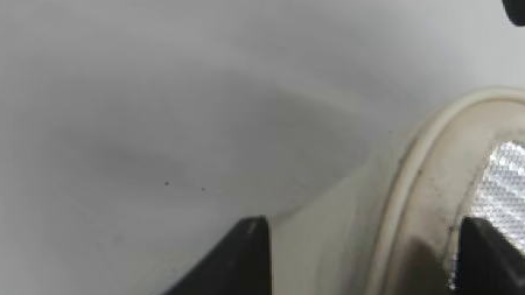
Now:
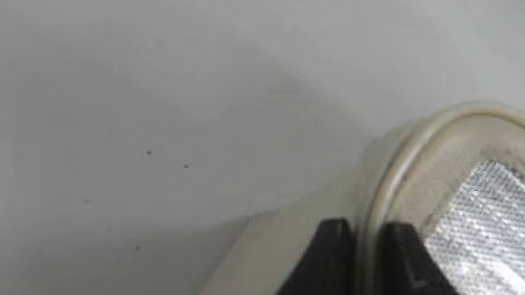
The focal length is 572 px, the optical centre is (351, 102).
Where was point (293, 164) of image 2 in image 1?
[295, 178]
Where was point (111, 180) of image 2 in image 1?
[131, 227]
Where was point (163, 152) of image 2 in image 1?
[173, 192]
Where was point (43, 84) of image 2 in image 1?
[53, 155]
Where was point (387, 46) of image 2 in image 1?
[360, 50]
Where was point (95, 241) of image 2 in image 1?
[128, 286]
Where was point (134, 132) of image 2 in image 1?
[143, 180]
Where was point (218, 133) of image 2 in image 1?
[220, 165]
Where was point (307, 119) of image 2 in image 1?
[299, 134]
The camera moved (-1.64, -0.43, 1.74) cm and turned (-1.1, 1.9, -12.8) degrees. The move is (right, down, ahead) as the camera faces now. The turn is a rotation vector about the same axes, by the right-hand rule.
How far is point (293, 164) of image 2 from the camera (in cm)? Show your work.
Same point in image 1: (295, 178)
Lens distortion: small
Corrected for the turn = (295, 178) rotated by (1.1, -1.9, 12.8) degrees = (262, 151)
Parallax in x = 262 - 293 = -31 px
Pixels from centre = 262 - 351 = -89 px
Depth = (focal length * move right - pixels from centre * move ahead) / parallax = (572 * (-1.64) - (-89) * 1.74) / (-31) = (-938.08 - (-154.86)) / (-31) = -783.22 / (-31) = 25.3 cm
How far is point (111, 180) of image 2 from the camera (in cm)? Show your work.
Same point in image 1: (131, 227)
Lens distortion: small
Corrected for the turn = (131, 227) rotated by (1.1, -1.9, 12.8) degrees = (88, 163)
Parallax in x = 88 - 111 = -23 px
Pixels from centre = 88 - 351 = -263 px
Depth = (focal length * move right - pixels from centre * move ahead) / parallax = (572 * (-1.64) - (-263) * 1.74) / (-23) = (-938.08 - (-457.62)) / (-23) = -480.46 / (-23) = 20.9 cm
